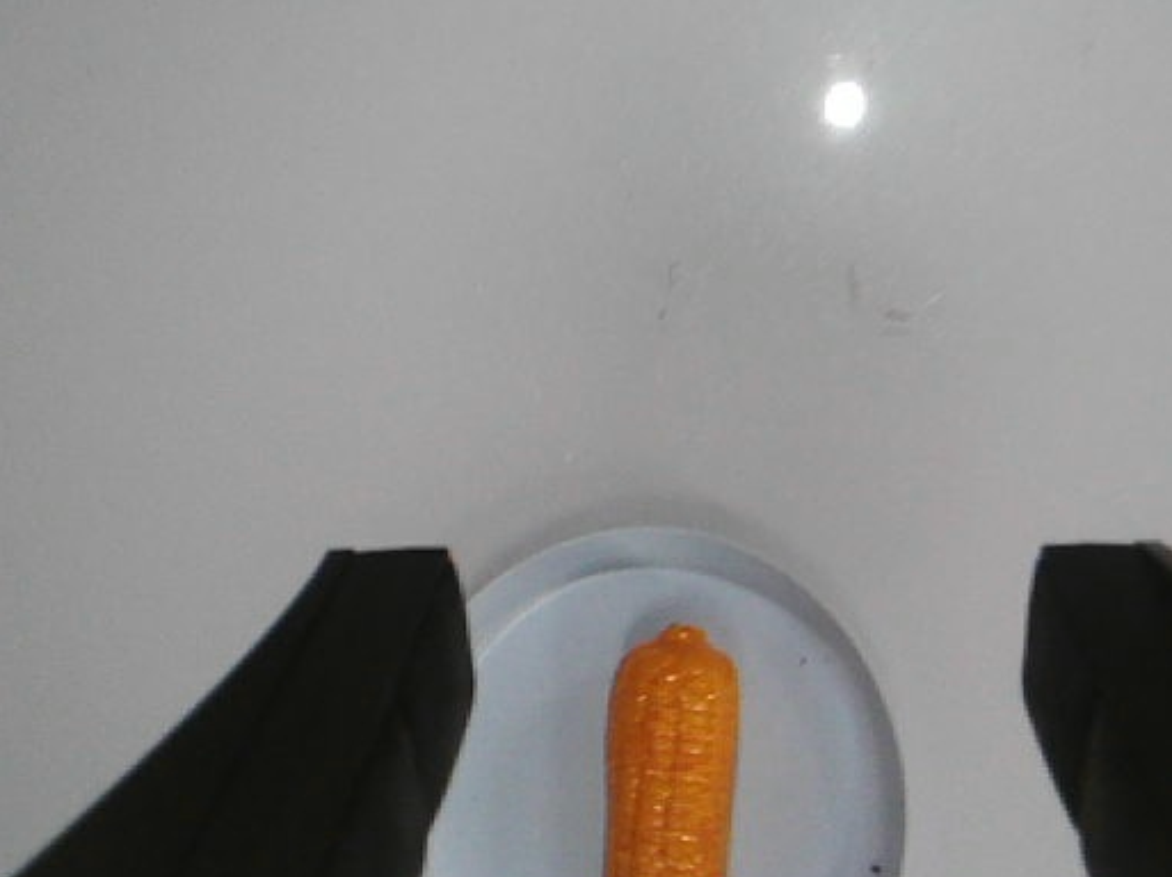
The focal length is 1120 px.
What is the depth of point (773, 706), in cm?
39.9
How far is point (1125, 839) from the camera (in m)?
0.087
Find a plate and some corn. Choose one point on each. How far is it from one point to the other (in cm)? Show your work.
Plate: at (821, 777), depth ≈ 39.1 cm
Corn: at (672, 700), depth ≈ 36.1 cm
Difference in the image plane ≈ 6.2 cm
Depth difference = 39.1 - 36.1 = 3.0 cm
Straight-line distance = √(difference in the image plane² + depth difference²) = √(6.2² + 3.0²) = 6.9 cm
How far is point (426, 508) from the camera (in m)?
0.427
